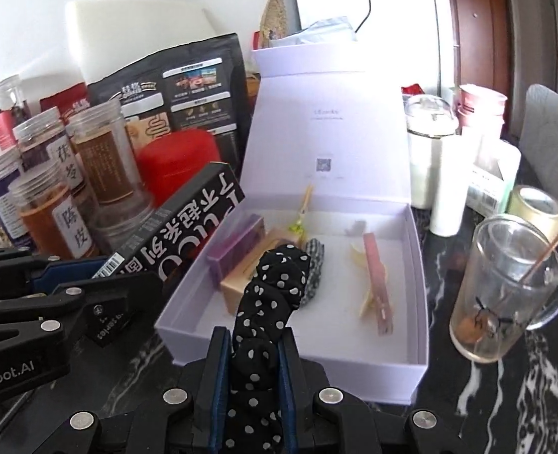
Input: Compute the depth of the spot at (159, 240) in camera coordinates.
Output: It's roughly 145 mm from the lens.
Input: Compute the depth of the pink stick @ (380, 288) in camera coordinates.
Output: It's roughly 273 mm from the lens.
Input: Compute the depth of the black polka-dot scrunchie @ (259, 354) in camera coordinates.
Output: It's roughly 100 mm from the lens.
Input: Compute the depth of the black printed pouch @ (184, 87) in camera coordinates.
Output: It's roughly 395 mm from the lens.
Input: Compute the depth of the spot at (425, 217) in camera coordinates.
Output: It's roughly 421 mm from the lens.
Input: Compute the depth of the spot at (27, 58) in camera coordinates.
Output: It's roughly 288 mm from the lens.
